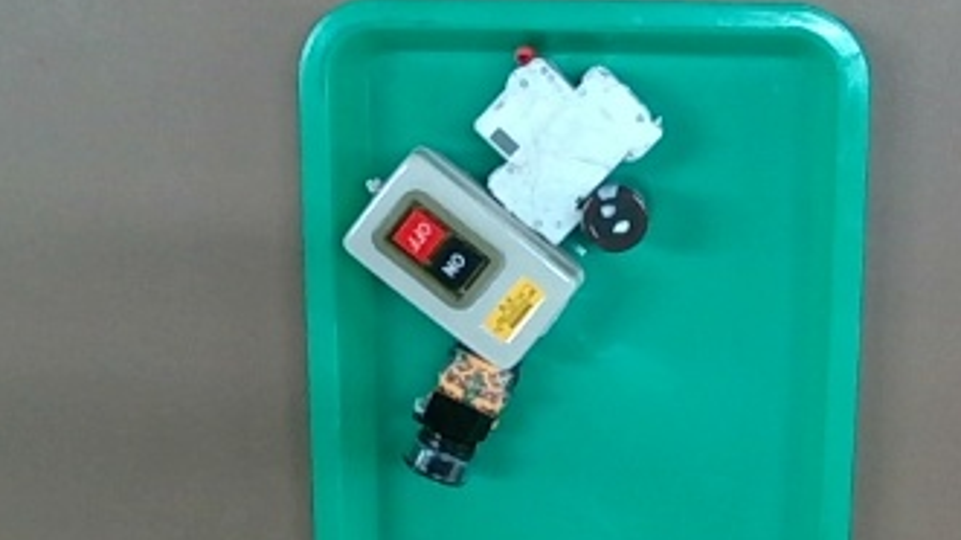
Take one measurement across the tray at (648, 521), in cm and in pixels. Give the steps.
Actual size ≈ 26.2 cm
Opposite edges: (308, 331), (856, 339)
Size in the image = √((856 − 308)² + (339 − 331)²) = 548 px
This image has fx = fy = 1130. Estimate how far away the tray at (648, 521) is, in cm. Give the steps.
Depth = focal length × actual size / size in the image = 1130 × 26.2 / 548 = 54.0 cm
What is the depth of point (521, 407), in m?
0.571
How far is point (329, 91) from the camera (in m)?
0.521
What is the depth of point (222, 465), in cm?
57.9
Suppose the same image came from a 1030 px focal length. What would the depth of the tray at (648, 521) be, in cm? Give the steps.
Depth = focal length × actual size / size in the image = 1030 × 26.2 / 548 = 49.2 cm
